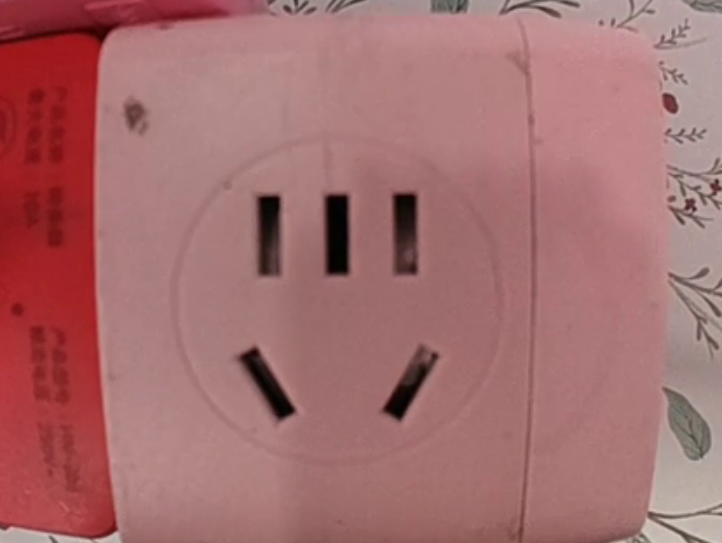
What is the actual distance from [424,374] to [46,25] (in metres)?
0.057

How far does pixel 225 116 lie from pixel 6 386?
0.040 m

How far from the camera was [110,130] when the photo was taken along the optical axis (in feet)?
0.177

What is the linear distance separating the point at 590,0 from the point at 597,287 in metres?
0.135

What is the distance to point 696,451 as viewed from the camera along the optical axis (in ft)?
0.497

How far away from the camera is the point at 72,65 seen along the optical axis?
59mm

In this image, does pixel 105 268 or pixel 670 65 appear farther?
pixel 670 65

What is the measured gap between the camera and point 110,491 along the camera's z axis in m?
0.060

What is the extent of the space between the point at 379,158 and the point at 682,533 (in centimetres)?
16.5

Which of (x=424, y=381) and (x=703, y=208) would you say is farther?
(x=703, y=208)

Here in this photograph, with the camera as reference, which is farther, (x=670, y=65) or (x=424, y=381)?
(x=670, y=65)

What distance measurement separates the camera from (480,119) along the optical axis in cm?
5.5

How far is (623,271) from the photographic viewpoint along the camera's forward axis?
0.057 m

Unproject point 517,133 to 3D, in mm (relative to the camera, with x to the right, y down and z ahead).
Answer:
(15, -13, 55)

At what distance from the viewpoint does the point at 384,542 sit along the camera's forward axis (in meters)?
0.057

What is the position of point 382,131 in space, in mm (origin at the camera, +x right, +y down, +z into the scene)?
(2, -13, 55)

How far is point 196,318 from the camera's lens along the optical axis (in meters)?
0.055

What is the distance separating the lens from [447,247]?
0.182 ft

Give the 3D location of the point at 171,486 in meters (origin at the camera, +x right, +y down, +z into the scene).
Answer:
(-0.019, 0.022, 0.056)

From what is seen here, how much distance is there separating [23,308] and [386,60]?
4.8cm

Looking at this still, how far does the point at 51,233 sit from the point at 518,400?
5.3cm
